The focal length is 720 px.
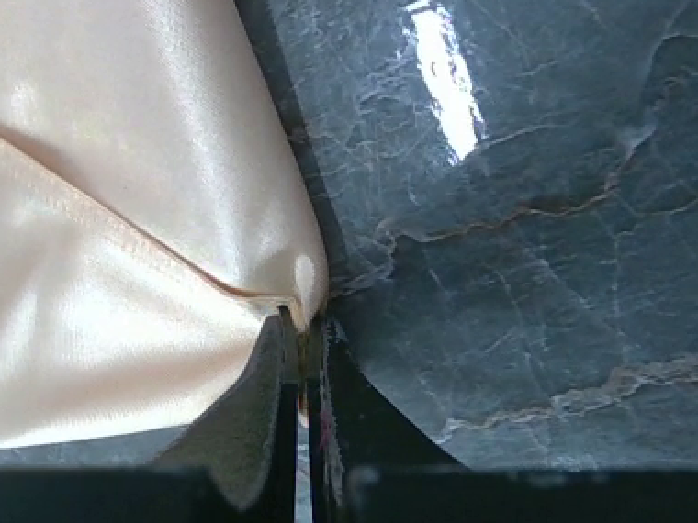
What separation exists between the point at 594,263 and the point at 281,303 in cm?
6.1

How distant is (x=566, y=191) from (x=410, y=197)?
2.7cm

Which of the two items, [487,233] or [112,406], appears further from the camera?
[112,406]

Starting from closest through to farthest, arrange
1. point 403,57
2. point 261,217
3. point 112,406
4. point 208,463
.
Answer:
1. point 208,463
2. point 403,57
3. point 261,217
4. point 112,406

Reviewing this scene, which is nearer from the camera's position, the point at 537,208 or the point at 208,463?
the point at 208,463

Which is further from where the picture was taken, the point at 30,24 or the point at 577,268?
the point at 30,24

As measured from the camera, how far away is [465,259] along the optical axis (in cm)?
13.2

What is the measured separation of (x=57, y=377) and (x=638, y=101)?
0.527ft

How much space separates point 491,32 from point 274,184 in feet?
0.16

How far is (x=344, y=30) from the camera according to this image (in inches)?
4.80

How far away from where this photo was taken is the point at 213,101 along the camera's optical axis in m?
0.13

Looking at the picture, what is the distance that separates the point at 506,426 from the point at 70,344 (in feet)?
0.37

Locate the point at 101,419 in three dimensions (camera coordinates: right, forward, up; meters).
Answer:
(-0.066, 0.192, -0.042)

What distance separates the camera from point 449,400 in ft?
0.48

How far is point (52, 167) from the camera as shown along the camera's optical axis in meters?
0.17

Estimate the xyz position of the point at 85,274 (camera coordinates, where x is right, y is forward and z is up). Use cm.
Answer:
(-6.4, 17.3, -0.3)

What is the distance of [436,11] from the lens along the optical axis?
0.373 ft

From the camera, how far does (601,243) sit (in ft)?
0.39

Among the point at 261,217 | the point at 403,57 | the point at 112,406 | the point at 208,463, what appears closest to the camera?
the point at 208,463

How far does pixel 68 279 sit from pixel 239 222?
0.197 feet

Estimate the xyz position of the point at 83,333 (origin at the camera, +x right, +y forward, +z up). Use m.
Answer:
(-0.068, 0.182, -0.018)

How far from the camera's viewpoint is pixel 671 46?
101mm

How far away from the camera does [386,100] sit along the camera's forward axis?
12.4 cm
